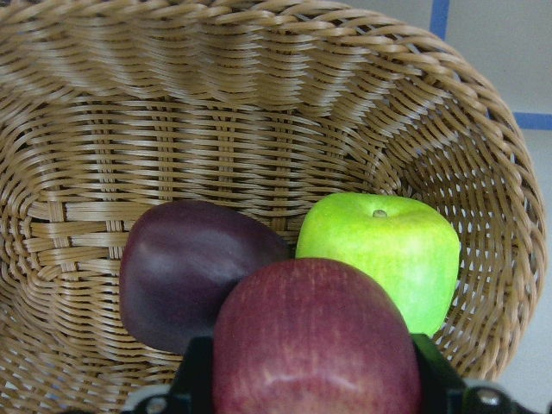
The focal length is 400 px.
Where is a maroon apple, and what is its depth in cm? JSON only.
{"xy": [311, 340], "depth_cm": 12.2}
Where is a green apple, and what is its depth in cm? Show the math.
Pixel: (393, 237)
Edges: (318, 202), (454, 291)
Span in the image = √((454 − 318)² + (291 − 202)²) = 163 px
Real span ≈ 7.6 cm
Depth = focal length × real span / span in the image = 400 × 7.6 / 163 = 18.7 cm
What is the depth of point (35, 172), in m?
0.228
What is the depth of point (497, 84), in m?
0.250
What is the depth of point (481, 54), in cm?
24.5
